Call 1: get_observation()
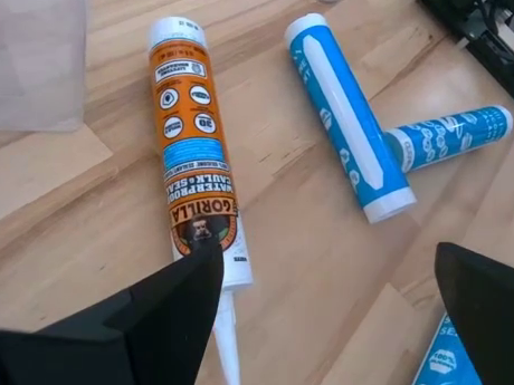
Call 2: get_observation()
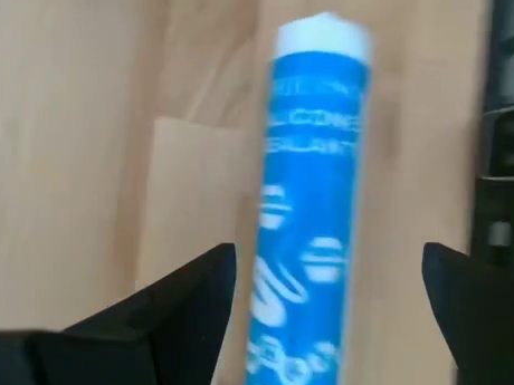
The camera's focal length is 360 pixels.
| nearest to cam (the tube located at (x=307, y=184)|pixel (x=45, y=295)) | The tube located at (x=307, y=184). |
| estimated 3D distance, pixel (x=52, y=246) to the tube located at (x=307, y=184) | 12.3 centimetres. |
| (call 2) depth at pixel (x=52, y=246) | 18.1 centimetres. |
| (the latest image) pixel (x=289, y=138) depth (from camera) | 15.9 centimetres. |
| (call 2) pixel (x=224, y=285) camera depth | 9.4 centimetres. |
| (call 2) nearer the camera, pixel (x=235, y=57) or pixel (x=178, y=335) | Pixel (x=178, y=335). |
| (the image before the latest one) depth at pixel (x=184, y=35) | 29.4 centimetres. |
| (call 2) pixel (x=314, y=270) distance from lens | 15.4 centimetres. |
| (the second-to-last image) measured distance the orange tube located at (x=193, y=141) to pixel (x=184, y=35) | 9.6 centimetres. |
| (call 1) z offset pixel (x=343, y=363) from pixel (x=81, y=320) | 21.2 centimetres. |
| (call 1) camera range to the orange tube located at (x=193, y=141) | 25.9 centimetres. |
